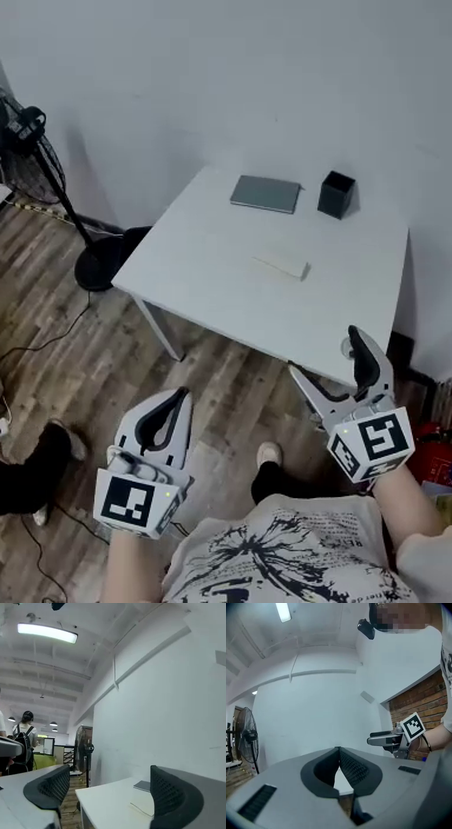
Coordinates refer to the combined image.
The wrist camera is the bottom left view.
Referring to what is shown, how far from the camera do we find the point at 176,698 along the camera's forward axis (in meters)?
0.684

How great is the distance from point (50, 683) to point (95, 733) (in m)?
3.158

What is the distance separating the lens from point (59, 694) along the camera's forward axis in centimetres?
404.3

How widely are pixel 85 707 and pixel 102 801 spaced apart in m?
2.712

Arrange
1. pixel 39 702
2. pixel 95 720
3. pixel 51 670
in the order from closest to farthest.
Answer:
pixel 95 720, pixel 51 670, pixel 39 702

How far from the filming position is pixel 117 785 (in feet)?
2.108

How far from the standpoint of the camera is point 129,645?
1378 millimetres

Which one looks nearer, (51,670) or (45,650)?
(45,650)

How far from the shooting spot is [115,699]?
60.29 inches

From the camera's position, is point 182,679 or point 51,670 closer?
point 182,679

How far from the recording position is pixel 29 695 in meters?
3.397

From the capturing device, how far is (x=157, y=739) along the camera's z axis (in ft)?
2.501

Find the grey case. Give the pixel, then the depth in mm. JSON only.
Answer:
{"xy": [144, 786], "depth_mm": 577}

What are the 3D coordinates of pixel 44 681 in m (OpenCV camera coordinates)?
(-2.895, -1.527, 3.027)

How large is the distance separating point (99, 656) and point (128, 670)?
1677 mm

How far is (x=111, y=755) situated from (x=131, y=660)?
1.509 meters

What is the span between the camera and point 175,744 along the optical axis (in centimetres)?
61.1

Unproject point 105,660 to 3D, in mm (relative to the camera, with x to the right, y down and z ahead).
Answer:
(-180, -1529, 2189)
